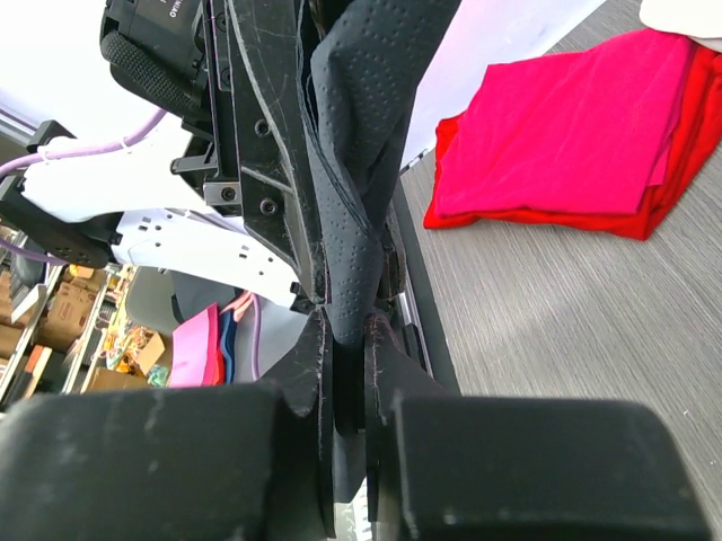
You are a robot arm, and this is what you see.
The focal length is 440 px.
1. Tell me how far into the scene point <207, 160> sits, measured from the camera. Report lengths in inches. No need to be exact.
12 inches
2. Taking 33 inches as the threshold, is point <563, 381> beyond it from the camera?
Nope
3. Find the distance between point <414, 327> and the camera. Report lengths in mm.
544 millimeters
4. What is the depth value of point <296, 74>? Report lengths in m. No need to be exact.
0.10 meters
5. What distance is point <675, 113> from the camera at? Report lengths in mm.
393 millimeters
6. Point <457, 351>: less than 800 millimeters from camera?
Yep
